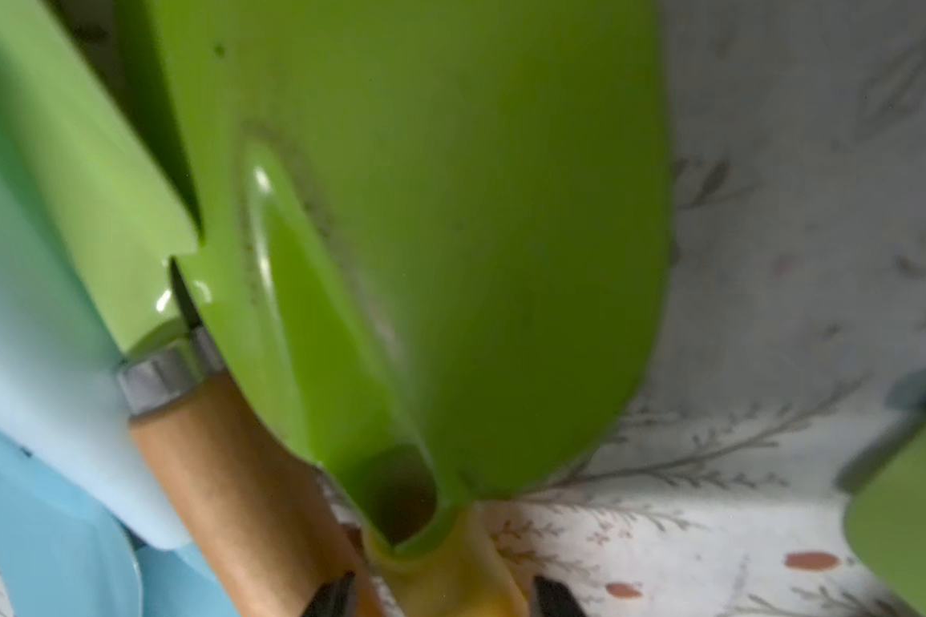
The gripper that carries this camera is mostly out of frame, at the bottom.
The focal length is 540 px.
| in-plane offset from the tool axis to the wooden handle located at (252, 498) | left 3.1 centimeters / up 2.5 centimeters |
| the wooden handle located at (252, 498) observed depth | 8.5 centimeters |
